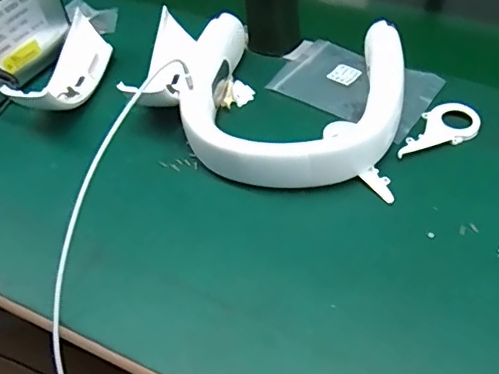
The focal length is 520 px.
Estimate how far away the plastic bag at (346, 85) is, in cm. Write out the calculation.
Edge pixels: (286, 62), (420, 118)
Physical size ~ 14.2 cm
Apparent size = sqrt((420 - 286)**2 + (118 - 62)**2) = 145 px
Distance from the camera = focal length * physical size / apparent size = 520 * 14.2 / 145 = 50.9 cm
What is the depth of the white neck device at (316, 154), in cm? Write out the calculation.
Edge pixels: (179, 100), (403, 100)
Physical size ~ 19.9 cm
Apparent size = 403 - 179 = 224 px
Distance from the camera = focal length * physical size / apparent size = 520 * 19.9 / 224 = 46.2 cm
